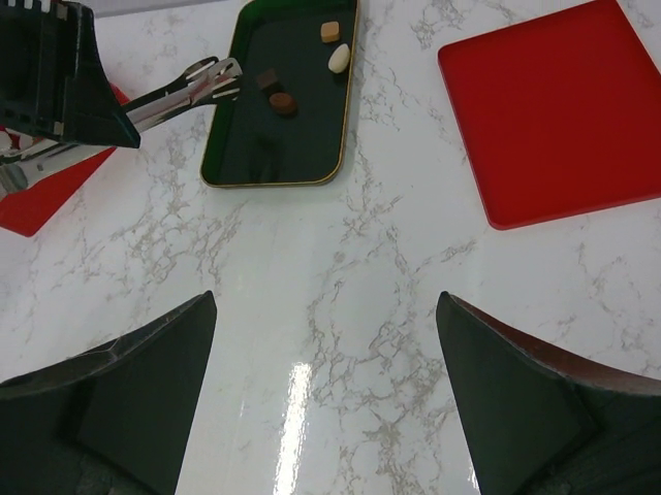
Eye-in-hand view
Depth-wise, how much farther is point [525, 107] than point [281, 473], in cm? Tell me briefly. Around 6.3 cm, I think.
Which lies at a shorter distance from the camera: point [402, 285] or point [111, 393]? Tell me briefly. I'd say point [111, 393].
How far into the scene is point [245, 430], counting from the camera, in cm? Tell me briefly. 40.0 cm, roughly.
